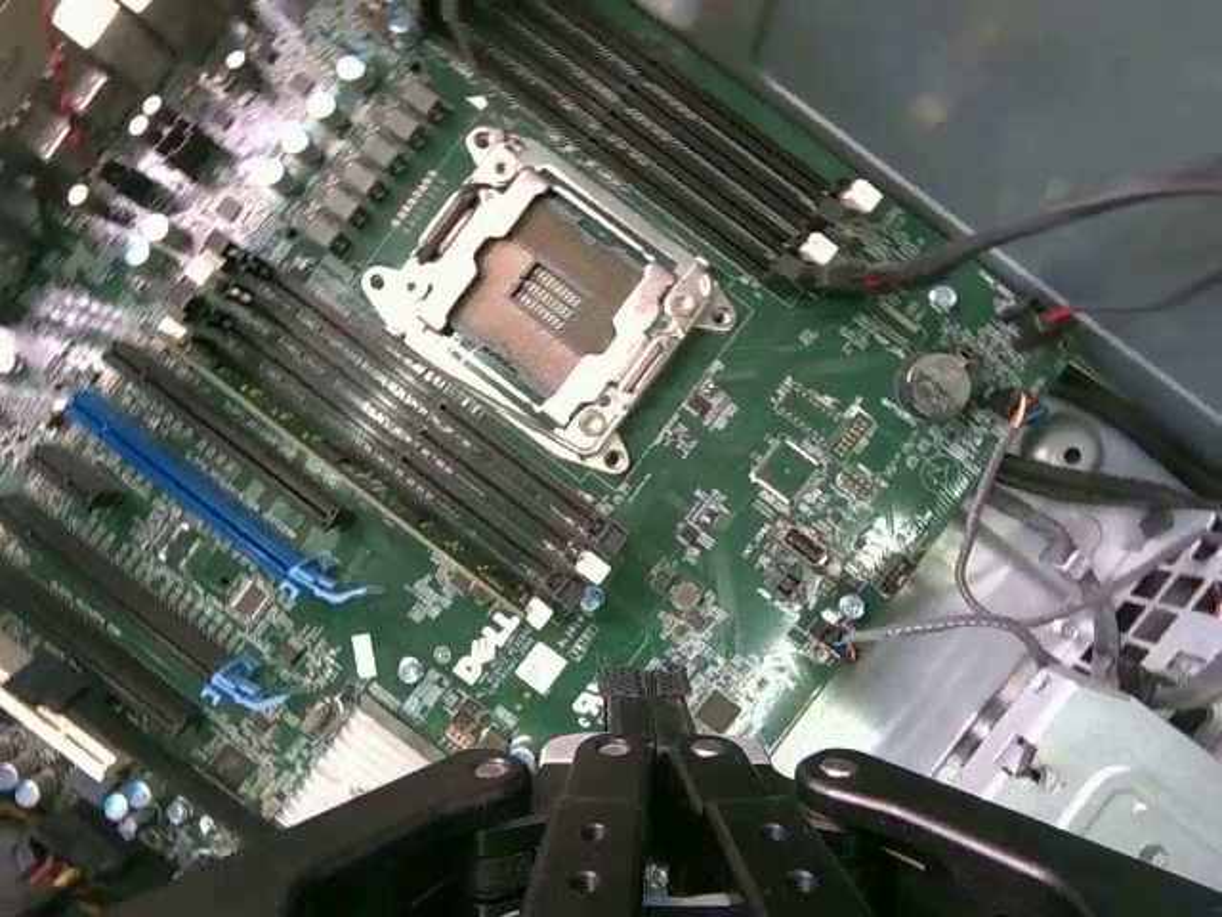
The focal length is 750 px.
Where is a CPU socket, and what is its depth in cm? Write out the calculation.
Position in the image: (541, 295)
Edges: (436, 218), (654, 377)
Apparent span = √((654 - 436)² + (377 - 218)²) = 270 px
Real span ≈ 8.4 cm
Depth = focal length · real span / apparent span = 750 · 8.4 / 270 = 23.3 cm
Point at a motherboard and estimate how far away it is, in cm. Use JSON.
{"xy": [430, 400], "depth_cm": 23.8}
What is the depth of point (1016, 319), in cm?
23.4
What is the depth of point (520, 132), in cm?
23.9
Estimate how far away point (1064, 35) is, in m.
0.153
